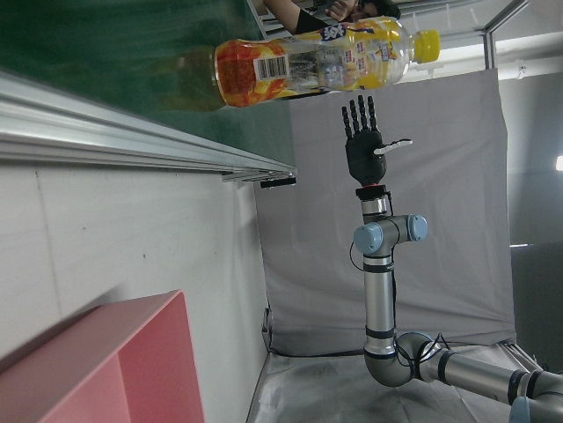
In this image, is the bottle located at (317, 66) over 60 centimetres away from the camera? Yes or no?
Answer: no
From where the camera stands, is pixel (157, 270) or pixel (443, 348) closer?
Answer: pixel (157, 270)
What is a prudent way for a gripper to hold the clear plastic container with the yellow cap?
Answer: It should be gripped gently around the middle so that the thin plastic is not crushed.
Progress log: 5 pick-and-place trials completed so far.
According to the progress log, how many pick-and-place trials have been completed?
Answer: The log states that 5 pick-and-place trials have been completed.
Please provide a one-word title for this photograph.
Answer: Robotics
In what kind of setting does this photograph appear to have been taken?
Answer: An indoor robotics workspace
